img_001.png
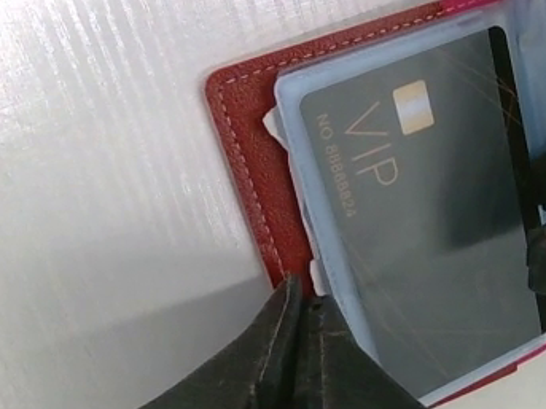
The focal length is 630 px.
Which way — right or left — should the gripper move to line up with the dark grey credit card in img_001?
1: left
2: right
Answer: 2
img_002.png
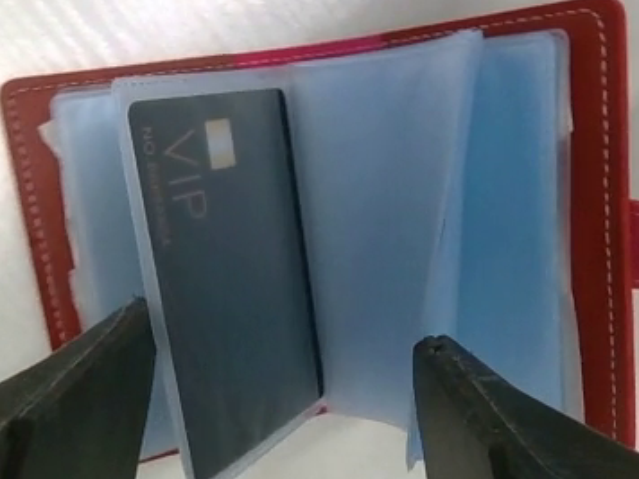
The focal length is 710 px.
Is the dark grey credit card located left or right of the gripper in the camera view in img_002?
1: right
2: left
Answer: 2
